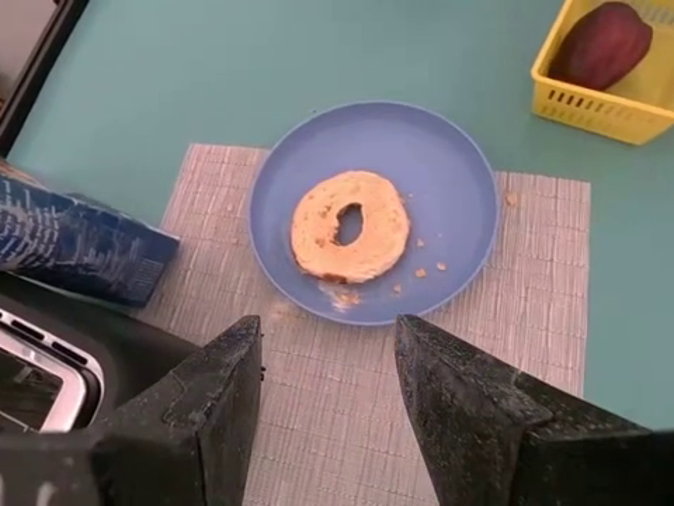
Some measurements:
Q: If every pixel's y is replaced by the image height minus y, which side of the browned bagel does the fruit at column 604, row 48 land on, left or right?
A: right
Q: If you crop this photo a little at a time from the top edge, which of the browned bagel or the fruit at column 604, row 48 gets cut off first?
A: the fruit
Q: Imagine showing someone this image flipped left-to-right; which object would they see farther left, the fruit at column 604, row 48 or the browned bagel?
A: the fruit
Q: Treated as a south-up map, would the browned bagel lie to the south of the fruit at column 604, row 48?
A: no
